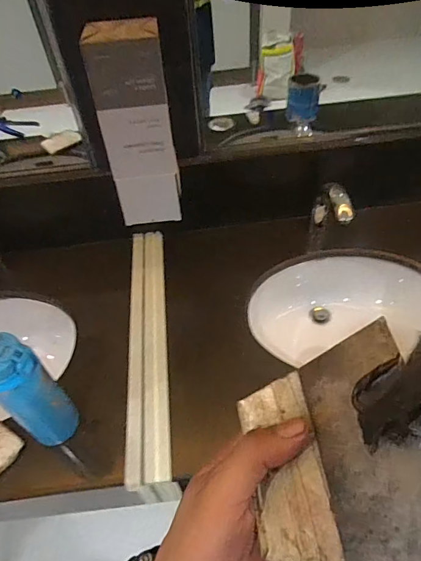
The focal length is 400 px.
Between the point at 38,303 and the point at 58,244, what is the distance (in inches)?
6.56

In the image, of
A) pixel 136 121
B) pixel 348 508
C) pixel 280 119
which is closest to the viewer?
pixel 348 508

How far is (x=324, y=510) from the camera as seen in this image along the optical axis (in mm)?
192

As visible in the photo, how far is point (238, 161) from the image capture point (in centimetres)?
100.7

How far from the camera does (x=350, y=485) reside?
191 millimetres

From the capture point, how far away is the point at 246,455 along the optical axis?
0.667ft

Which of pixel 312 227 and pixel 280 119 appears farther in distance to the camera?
pixel 280 119

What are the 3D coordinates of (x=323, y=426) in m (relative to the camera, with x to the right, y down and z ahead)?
(0.059, 0.077, 0.211)

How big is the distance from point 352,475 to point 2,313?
1.03 meters

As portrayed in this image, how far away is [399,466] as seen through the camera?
0.596 feet

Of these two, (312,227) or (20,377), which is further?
(312,227)

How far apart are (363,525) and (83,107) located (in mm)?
838

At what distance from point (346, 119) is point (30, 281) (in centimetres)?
140.0

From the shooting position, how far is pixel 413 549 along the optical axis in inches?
6.49

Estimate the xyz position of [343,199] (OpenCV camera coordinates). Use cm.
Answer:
(28.3, -17.3, 84.8)

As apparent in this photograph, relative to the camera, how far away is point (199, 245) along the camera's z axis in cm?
102.7

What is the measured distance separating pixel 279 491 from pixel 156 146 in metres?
0.66

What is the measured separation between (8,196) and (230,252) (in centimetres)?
55.5

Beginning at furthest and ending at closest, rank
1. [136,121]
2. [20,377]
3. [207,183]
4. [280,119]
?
[280,119] > [207,183] > [136,121] > [20,377]

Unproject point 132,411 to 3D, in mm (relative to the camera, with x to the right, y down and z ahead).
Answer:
(-141, 236, 721)

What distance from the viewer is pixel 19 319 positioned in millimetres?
1047

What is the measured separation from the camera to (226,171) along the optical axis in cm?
101.0

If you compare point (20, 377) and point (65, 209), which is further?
point (65, 209)
